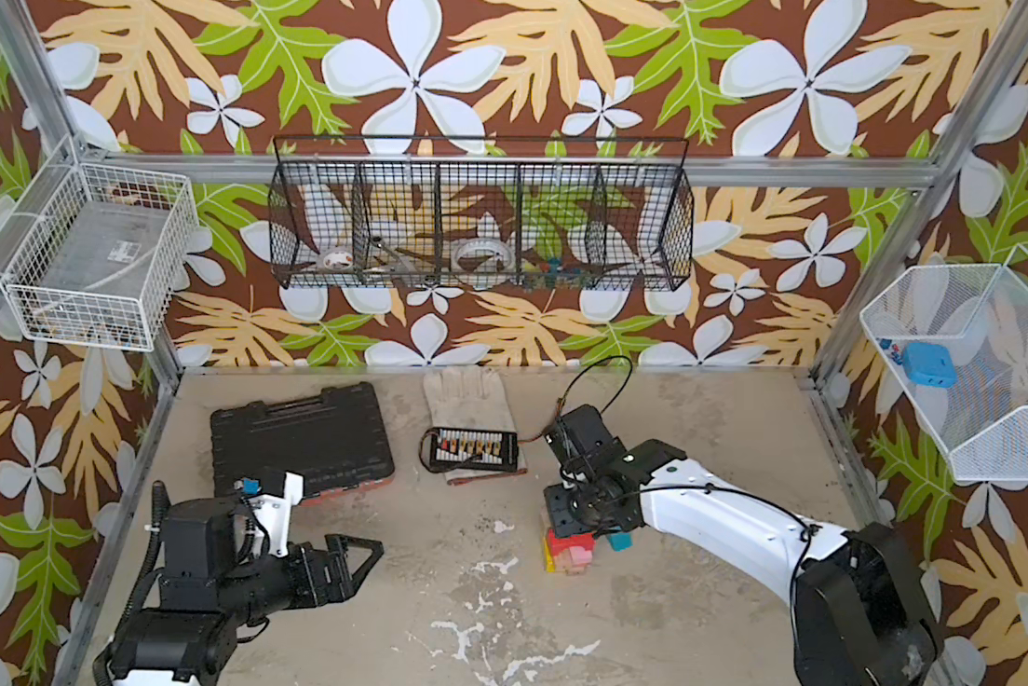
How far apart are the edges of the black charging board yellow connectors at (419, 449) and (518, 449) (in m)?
0.157
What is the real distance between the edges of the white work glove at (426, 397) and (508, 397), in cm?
14.1
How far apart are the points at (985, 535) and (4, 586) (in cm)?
122.2
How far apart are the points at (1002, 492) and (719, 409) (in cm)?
41.1
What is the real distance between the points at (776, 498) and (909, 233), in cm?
43.9
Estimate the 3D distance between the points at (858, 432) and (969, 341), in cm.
30.1
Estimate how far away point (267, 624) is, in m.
0.676
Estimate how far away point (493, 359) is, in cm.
126.0
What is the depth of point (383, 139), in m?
0.926
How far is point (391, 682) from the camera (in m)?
0.883
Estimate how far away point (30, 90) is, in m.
0.844
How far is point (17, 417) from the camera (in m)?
0.834
